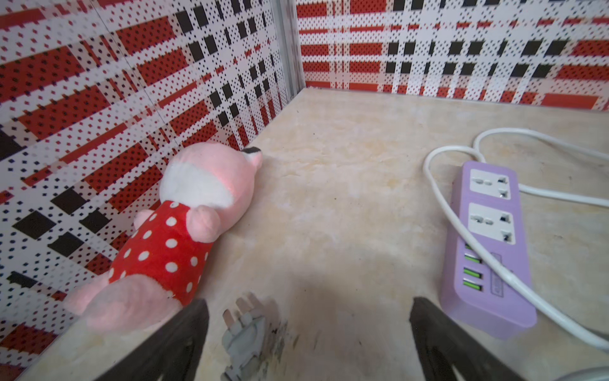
the purple power strip at [479, 300] z-depth (inches): 6.3
side shift to align with the purple power strip at [479, 300] (inches): 5.0 right
